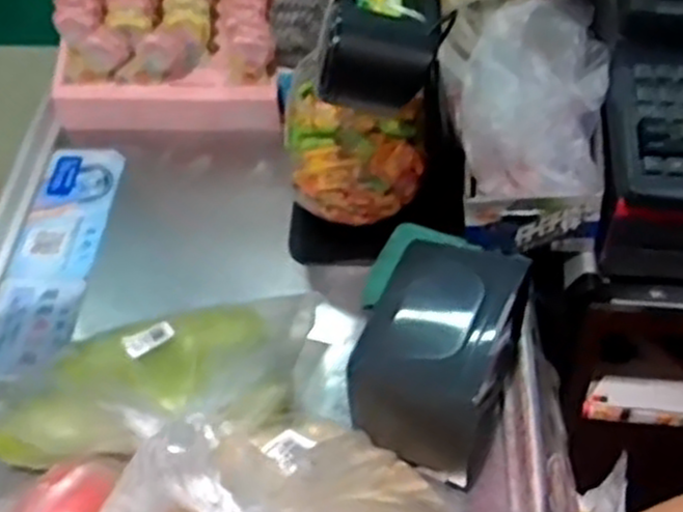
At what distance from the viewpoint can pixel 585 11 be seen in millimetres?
797

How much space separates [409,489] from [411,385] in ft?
0.26

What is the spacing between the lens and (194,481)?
48.2 centimetres

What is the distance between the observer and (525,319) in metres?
0.72

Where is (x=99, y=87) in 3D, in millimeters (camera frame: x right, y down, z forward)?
(-255, -178, 893)

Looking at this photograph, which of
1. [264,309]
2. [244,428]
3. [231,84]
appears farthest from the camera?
[231,84]

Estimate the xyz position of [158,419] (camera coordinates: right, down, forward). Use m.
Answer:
(-0.126, 0.113, 0.584)

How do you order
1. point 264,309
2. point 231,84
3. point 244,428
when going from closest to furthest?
point 244,428 < point 264,309 < point 231,84

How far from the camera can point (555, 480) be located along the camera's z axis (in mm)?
645

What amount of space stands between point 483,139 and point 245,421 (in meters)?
0.32

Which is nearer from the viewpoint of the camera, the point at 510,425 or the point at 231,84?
the point at 510,425

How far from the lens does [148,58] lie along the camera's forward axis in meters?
0.88

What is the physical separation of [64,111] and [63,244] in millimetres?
161

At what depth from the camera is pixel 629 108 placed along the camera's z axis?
0.71 m

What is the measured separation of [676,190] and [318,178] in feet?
1.00

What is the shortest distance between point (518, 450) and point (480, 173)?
0.812 ft

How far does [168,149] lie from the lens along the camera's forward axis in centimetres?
90.7

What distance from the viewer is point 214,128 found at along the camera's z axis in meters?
0.91

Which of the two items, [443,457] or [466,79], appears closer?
[443,457]

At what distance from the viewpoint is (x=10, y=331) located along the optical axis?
772 mm

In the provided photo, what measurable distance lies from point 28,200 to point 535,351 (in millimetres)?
530

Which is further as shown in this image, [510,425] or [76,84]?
[76,84]

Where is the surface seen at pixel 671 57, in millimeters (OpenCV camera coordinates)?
(293, -177, 716)
